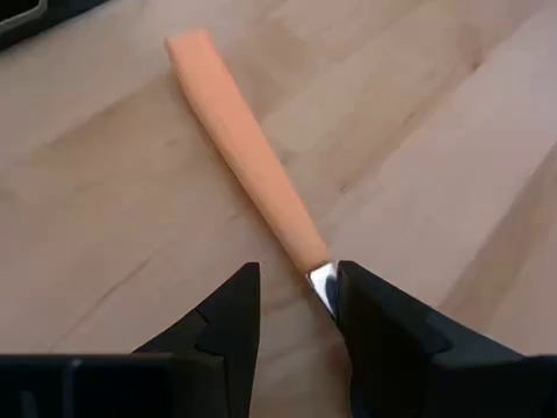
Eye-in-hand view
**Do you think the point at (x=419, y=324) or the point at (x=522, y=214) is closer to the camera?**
point at (x=419, y=324)

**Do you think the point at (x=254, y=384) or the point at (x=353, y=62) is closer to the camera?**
point at (x=254, y=384)

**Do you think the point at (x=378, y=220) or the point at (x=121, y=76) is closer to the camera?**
point at (x=378, y=220)

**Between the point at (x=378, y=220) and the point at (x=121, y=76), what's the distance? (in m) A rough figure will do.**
0.12

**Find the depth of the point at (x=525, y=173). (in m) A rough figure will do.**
0.15

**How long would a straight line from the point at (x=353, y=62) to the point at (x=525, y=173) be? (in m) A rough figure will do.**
0.08

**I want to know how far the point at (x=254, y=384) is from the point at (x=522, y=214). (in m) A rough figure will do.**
0.11

